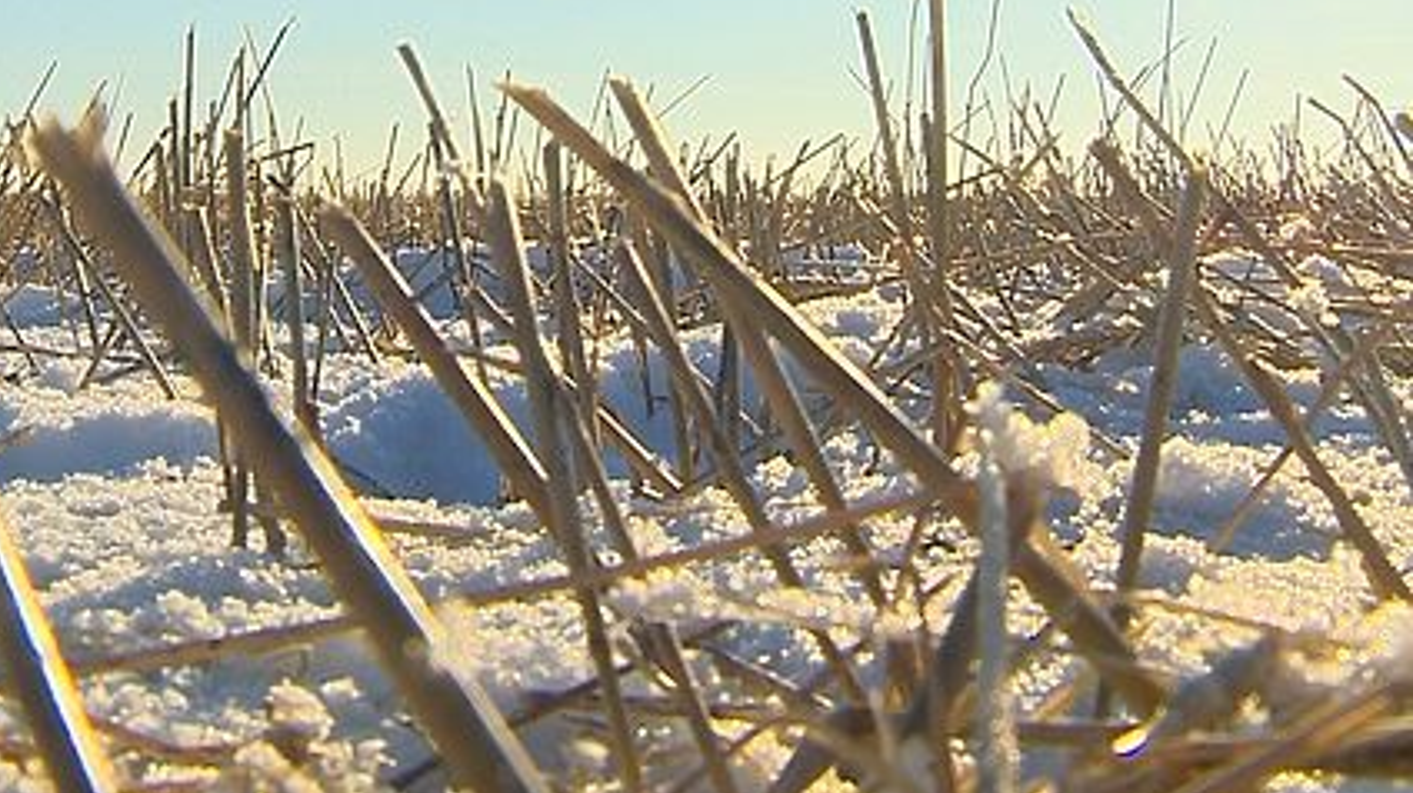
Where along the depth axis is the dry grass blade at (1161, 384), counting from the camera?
about 75.8 centimeters
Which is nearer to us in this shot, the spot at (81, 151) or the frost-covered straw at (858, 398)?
the spot at (81, 151)
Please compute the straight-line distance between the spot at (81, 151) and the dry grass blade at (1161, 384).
about 31.5 centimeters
